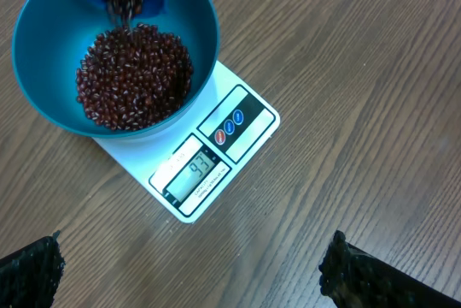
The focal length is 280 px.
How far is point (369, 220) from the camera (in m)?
0.286
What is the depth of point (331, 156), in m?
0.300
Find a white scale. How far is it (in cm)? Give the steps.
Pixel: (183, 159)
Opposite edges: (141, 184), (240, 79)
Apparent size = √((240 − 141)² + (184 − 79)²) = 144 px
True size ≈ 15.1 cm
Depth = focal length × true size ÷ apparent size = 280 × 15.1 ÷ 144 = 29.4 cm
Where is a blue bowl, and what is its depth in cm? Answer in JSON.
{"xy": [58, 26], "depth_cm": 25.7}
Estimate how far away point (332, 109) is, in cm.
31.0
